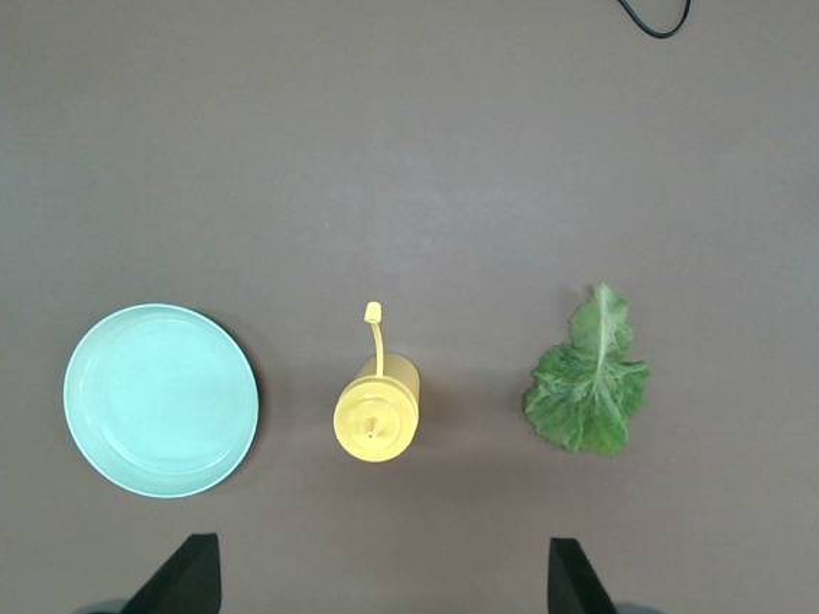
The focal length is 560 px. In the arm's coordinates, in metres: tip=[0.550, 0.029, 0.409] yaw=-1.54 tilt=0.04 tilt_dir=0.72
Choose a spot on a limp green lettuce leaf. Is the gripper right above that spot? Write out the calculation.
Limp green lettuce leaf: pixel (585, 393)
Where the gripper would land: (424, 374)
Error right in the picture: about 0.160 m
Error up in the picture: about -0.019 m
Picture right, in the arm's axes = (cos(yaw), sin(yaw)) = (cos(-1.54), sin(-1.54)) = (0.031, -1.000)
Picture up, in the arm's axes = (-sin(yaw), cos(yaw)) = (1.000, 0.031)
Move = error right * picture right + error up * picture up = 0.160 * (0.031, -1.000) + (-0.019) * (1.000, 0.031) = (-0.014, -0.161) m
Target = tip + move = (0.550, 0.029) + (-0.014, -0.161) = (0.536, -0.132) m
Length of the move = sqrt((-0.014)^2 + (-0.161)^2) = 0.162 m
Lined up (within 0.02 m)? 0.162 >= 0.02, so no
